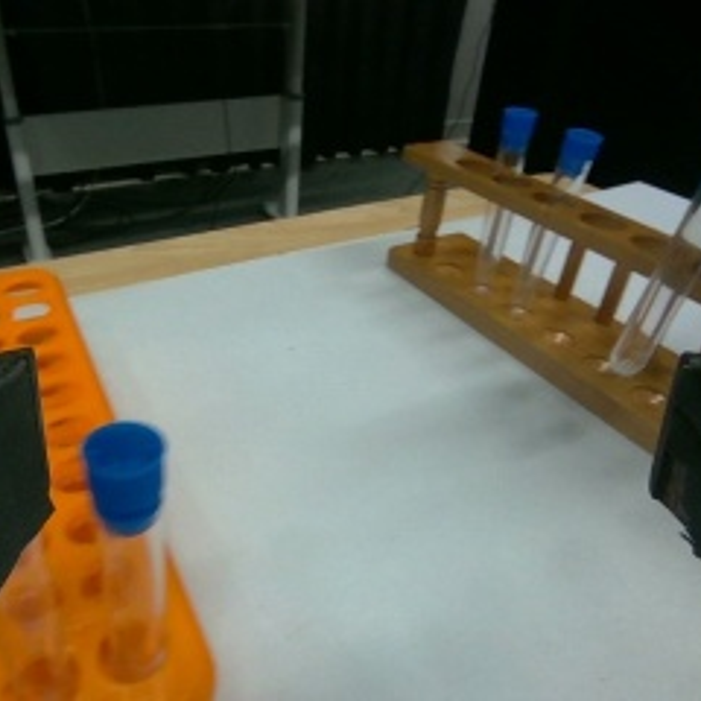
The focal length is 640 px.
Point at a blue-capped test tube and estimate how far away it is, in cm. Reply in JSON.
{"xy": [518, 115], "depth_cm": 33.6}
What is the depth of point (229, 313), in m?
0.389
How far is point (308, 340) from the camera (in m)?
0.369
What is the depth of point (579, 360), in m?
0.337
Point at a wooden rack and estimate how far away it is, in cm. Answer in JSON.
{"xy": [559, 337], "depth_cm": 35.7}
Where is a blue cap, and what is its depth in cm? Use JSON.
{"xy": [124, 445], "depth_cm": 12.7}
